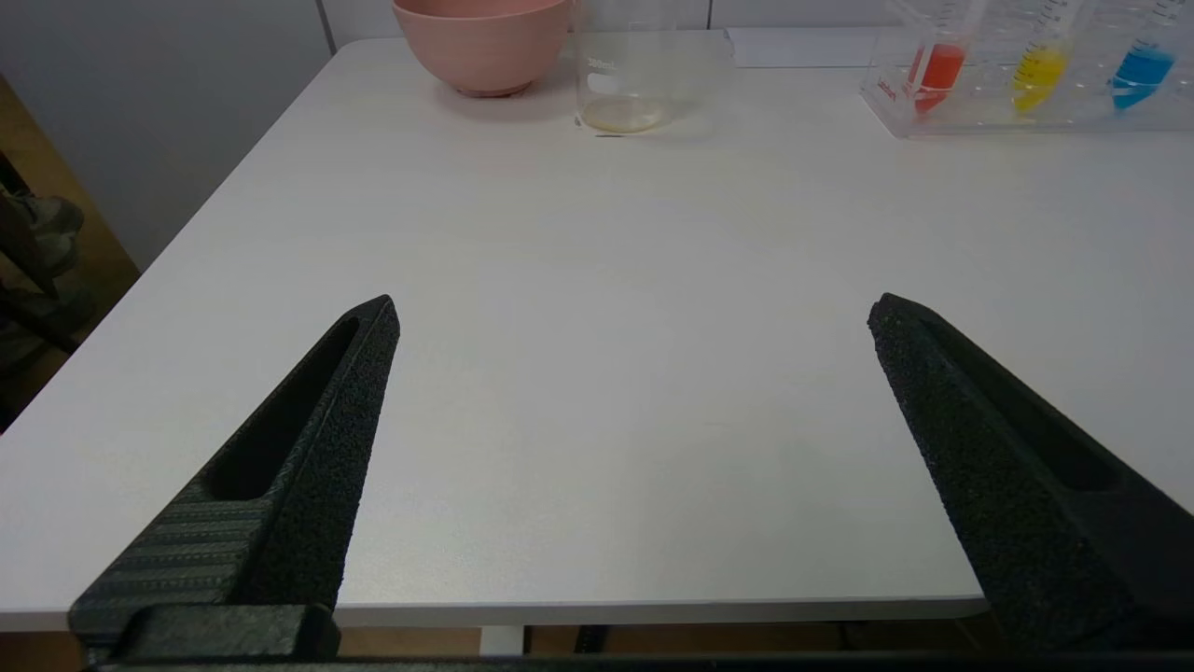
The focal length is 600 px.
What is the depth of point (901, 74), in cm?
46.1
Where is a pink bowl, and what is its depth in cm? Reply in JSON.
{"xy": [487, 43], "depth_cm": 45.4}
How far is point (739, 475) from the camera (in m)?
0.246
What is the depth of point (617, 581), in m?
0.217
